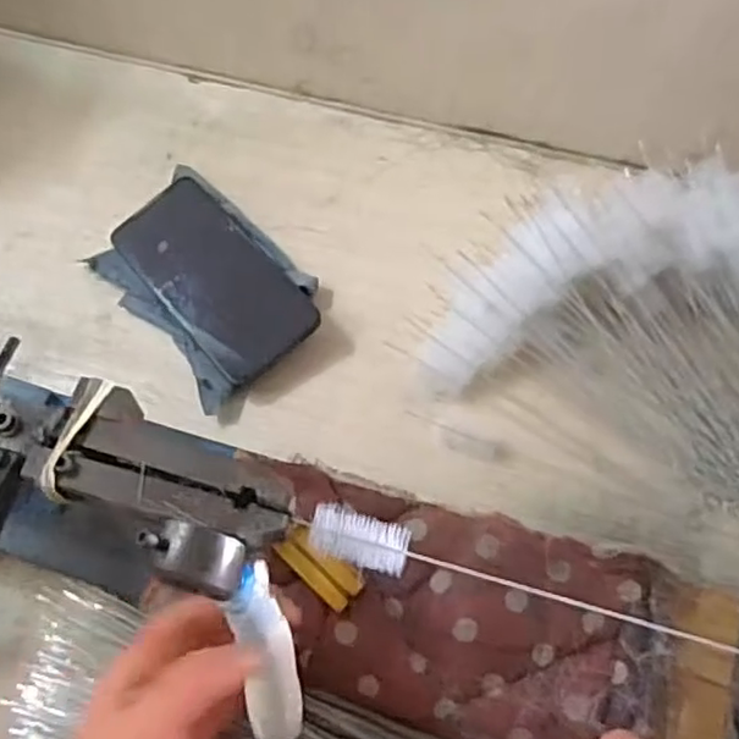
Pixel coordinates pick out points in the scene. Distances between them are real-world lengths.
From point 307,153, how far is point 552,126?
18.9 cm

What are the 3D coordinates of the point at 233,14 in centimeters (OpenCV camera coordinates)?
(-10.6, -27.1, 57.7)

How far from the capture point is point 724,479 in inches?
19.47

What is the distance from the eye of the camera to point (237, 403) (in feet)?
1.678

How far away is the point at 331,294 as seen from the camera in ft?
1.801

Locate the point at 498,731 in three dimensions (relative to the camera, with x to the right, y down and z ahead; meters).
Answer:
(0.062, 0.179, 0.384)

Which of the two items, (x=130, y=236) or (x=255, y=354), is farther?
(x=130, y=236)

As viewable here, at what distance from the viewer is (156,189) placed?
0.565m

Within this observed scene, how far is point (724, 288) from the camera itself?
1.688 feet

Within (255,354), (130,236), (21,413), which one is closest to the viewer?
(21,413)

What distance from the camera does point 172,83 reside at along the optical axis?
0.620 metres

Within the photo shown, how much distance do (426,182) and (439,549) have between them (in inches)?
12.02

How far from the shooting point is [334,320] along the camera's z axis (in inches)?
21.21

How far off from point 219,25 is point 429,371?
321 millimetres

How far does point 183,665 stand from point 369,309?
0.947ft

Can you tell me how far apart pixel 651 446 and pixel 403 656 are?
214 millimetres

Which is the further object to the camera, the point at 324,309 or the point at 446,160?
the point at 446,160

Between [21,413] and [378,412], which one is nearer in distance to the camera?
[21,413]

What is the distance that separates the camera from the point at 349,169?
599 millimetres

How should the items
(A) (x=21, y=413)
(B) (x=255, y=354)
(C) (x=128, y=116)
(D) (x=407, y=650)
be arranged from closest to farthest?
(A) (x=21, y=413)
(D) (x=407, y=650)
(B) (x=255, y=354)
(C) (x=128, y=116)

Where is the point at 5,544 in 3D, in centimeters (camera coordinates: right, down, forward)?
(-21.3, 10.2, 42.6)

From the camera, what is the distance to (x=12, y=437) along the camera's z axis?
1.084ft

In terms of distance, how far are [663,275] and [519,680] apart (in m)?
0.278
